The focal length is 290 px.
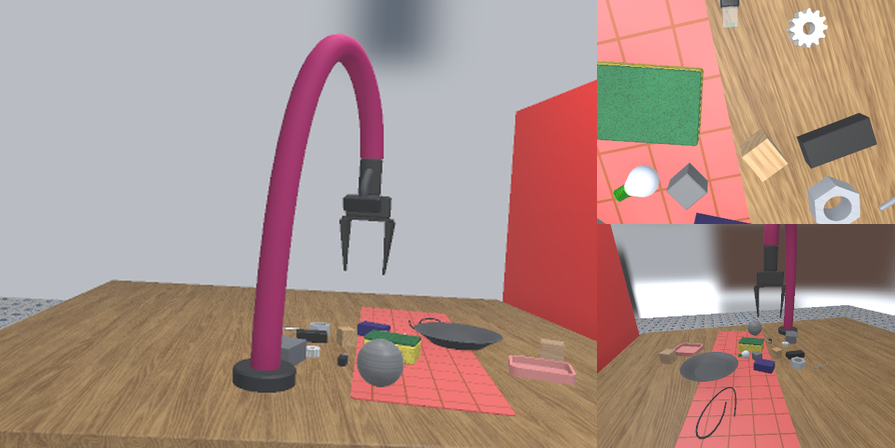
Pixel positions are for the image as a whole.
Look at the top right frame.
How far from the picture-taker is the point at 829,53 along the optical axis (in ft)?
0.83

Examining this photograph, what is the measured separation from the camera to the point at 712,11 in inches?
9.31

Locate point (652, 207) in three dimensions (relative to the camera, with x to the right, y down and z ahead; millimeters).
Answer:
(-88, 90, 267)

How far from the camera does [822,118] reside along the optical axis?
0.27 meters

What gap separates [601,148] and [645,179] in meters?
0.05

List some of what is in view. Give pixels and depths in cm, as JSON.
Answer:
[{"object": "sponge", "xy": [641, 102], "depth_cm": 20.8}, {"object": "nut", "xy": [838, 211], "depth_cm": 27.8}, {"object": "gear", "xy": [813, 24], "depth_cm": 23.7}, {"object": "bulb", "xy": [638, 183], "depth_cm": 23.2}, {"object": "block", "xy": [687, 186], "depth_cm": 23.9}]

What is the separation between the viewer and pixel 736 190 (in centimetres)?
27.1

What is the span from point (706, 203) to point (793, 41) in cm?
16.4

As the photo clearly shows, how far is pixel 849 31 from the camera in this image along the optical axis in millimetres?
251

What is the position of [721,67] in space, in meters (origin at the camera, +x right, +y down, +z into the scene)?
(-0.021, -0.037, 0.247)

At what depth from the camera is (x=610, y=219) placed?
26.5cm

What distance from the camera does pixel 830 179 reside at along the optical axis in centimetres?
27.1

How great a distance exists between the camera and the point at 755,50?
24.7cm
